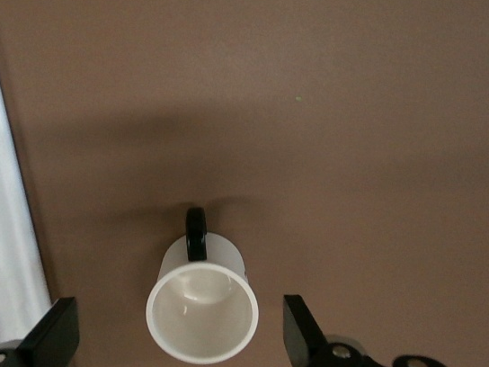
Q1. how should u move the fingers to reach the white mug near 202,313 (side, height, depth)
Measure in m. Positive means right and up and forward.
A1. 0.012, -0.111, 0.194

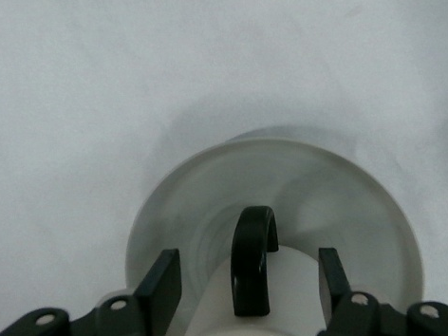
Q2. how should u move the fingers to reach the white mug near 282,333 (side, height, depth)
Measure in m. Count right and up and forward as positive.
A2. 0.015, -0.026, -0.012

